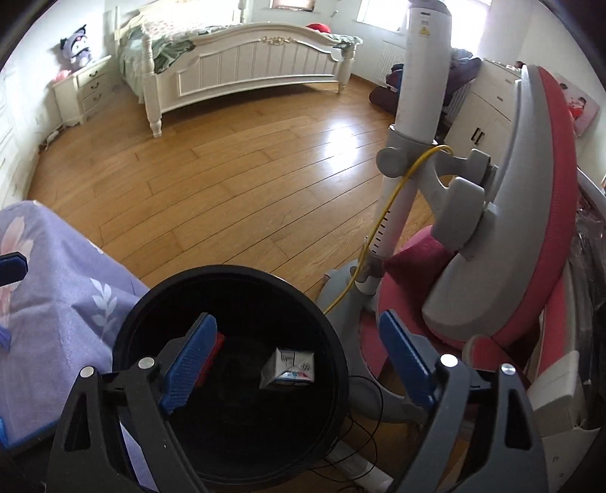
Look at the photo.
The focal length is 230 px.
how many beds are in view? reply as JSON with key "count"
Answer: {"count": 1}
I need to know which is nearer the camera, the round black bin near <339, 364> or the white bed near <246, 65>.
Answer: The round black bin.
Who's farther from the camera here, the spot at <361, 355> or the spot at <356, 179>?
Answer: The spot at <356, 179>.
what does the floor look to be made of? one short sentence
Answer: The floor looks like it's made of wood planks.
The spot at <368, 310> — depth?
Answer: 61.0cm.
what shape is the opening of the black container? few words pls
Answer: round
